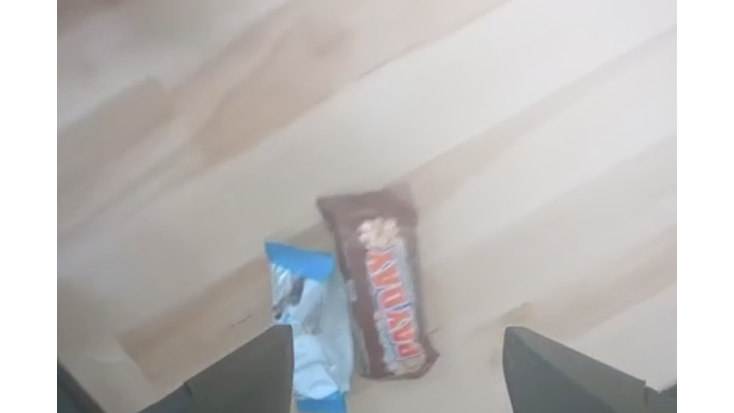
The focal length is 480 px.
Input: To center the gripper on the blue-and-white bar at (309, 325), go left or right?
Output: Pretty sure it's left.
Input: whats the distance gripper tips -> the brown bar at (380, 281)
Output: The brown bar at (380, 281) is 10cm away.
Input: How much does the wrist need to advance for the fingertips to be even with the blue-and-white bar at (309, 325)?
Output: Something like 10cm.
